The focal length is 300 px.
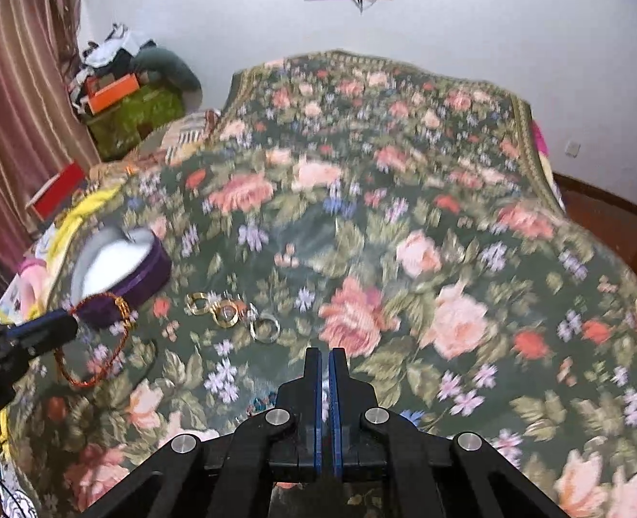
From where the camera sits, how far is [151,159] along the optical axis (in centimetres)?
90.1

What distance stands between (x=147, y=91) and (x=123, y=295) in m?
1.588

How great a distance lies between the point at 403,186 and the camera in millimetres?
256

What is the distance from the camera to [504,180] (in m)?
0.457

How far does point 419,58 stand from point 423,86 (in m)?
0.798

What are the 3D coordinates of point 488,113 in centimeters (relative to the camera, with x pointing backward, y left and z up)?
(-54.9, -39.1, 34.5)

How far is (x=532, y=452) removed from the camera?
0.080 m

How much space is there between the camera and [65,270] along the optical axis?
264 millimetres

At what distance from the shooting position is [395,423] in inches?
2.75

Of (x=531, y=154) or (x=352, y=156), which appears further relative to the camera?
(x=531, y=154)

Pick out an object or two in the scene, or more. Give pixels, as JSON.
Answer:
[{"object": "rings", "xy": [227, 314]}]

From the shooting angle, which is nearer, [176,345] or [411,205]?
[176,345]

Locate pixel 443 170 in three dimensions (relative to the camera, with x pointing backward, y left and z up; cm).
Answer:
(-44.0, -20.1, 14.7)

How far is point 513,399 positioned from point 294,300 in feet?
0.510

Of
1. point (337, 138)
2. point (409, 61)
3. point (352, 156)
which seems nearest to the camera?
point (352, 156)

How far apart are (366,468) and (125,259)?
10.00 inches

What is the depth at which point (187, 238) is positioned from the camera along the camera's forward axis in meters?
0.262

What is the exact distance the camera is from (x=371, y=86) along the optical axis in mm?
623
